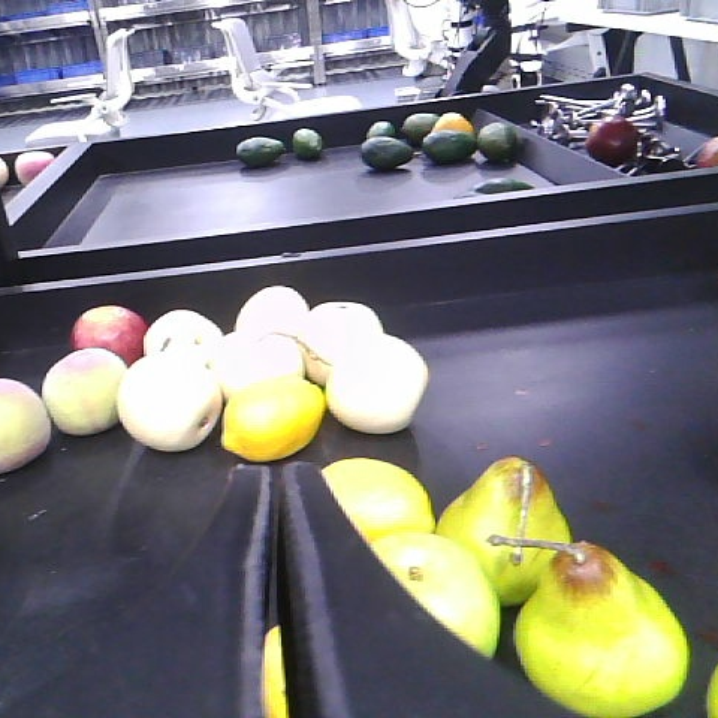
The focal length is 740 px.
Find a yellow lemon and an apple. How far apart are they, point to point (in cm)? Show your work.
Yellow lemon: pixel (450, 120), depth ≈ 139.2 cm
Apple: pixel (80, 388), depth ≈ 64.4 cm
Difference in the image plane ≈ 67.8 cm
Depth difference = 139.2 − 64.4 = 74.8 cm
Total distance = √(difference in the image plane² + depth difference²) = √(67.8² + 74.8²) = 101.0 cm
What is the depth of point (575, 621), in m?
0.346
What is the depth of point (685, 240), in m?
0.802
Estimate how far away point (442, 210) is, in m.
0.904
